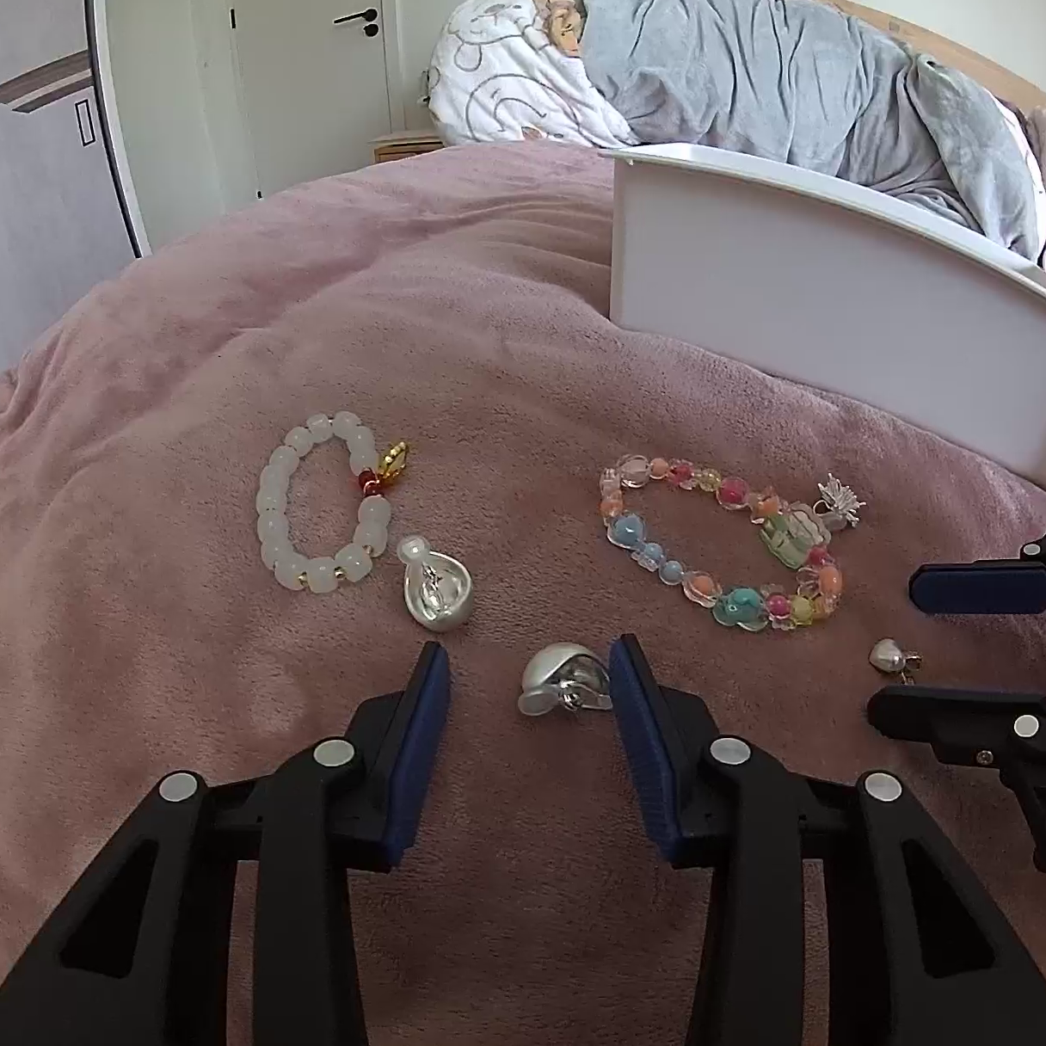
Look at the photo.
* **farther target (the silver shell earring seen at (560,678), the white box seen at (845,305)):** The white box.
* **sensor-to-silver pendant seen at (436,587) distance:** 140 mm.
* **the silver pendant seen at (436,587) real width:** 19 mm.
